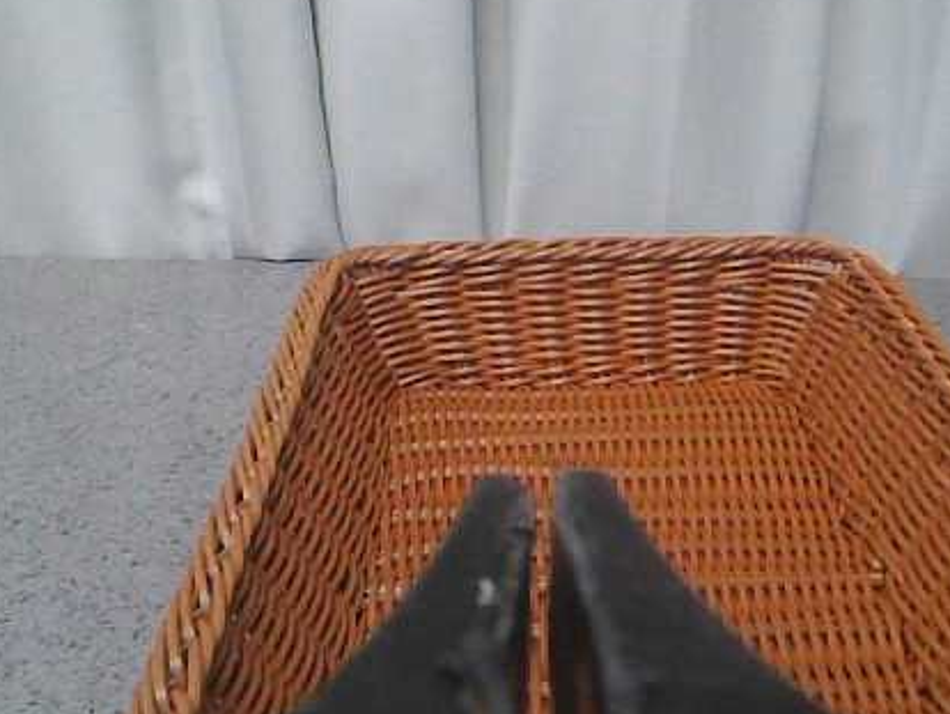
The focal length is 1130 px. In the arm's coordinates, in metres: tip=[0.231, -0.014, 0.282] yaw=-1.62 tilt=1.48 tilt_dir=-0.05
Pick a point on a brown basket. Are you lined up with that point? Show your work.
Brown basket: at (799, 437)
Where the gripper would land if lowered vertically: below the image
Offset right in the image ≈ 0.117 m
Offset up in the image ≈ 0.291 m
Image right, in the arm's axes = (cos(yaw), sin(yaw)) = (cos(-1.62), sin(-1.62)) = (-0.049, -0.999)
Image up, in the arm's axes = (-sin(yaw), cos(yaw)) = (0.999, -0.049)
Move = offset right × image right + offset up × image up = 0.117 × (-0.049, -0.999) + 0.291 × (0.999, -0.049) = (0.285, -0.131) m
Goal = tip + move = (0.231, -0.014) + (0.285, -0.131) = (0.516, -0.145) m
Length of the move = √(0.285² + (-0.131)²) = 0.314 m
Lined up (within 0.02 m)? 0.314 ≥ 0.02, so no
